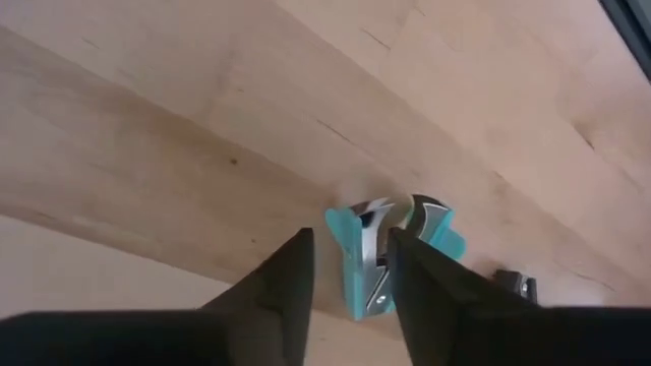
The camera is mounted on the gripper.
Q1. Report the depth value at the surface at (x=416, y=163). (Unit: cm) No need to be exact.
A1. 15 centimetres

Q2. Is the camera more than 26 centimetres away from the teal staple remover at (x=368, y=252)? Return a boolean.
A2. False

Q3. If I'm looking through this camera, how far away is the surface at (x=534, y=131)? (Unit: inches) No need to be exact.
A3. 7 inches

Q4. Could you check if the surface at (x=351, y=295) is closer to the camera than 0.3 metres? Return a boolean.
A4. True

